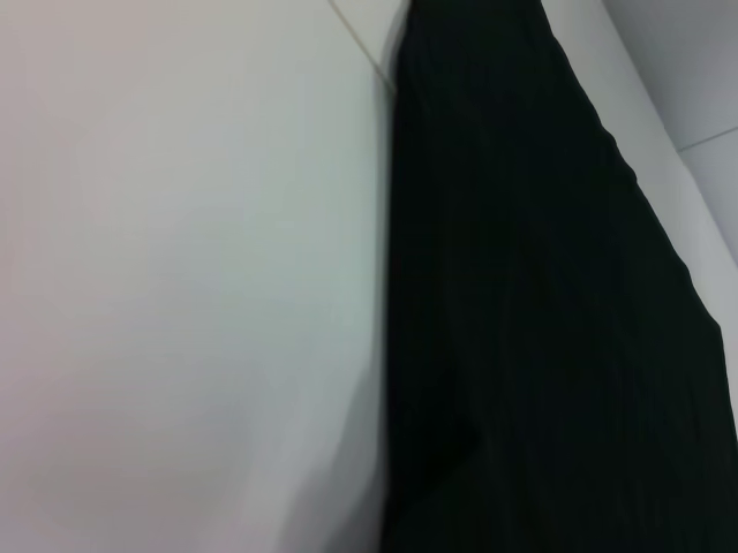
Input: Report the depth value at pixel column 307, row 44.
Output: 27 cm, roughly.
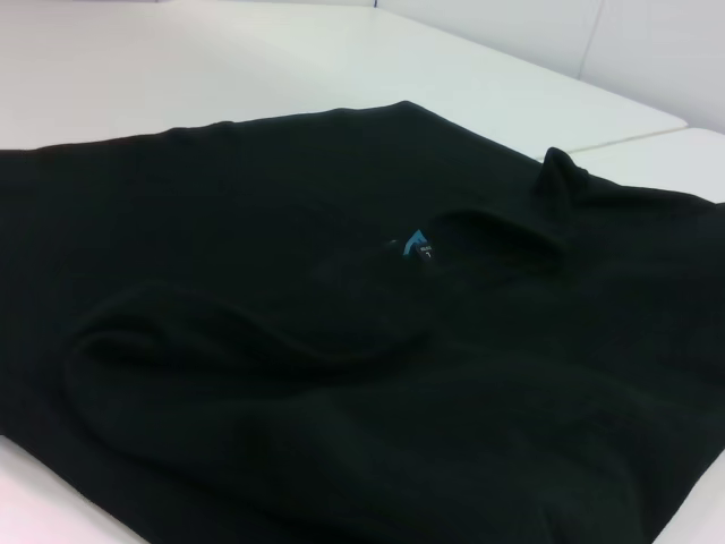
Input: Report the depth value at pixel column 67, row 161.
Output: 45 cm, roughly.
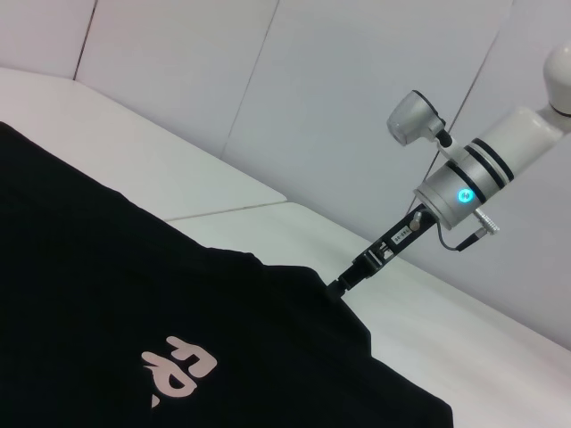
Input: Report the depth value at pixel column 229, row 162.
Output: 105 cm, roughly.
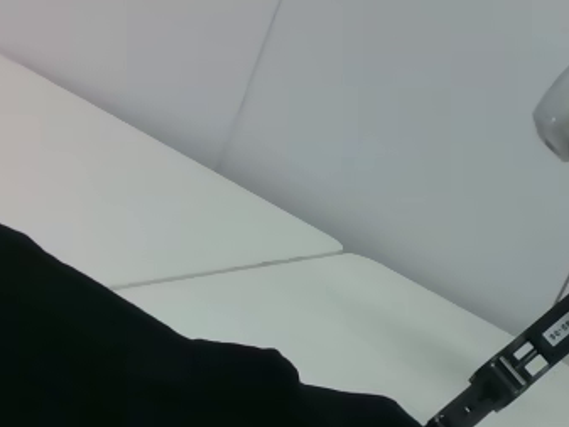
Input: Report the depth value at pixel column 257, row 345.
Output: 67 cm, roughly.
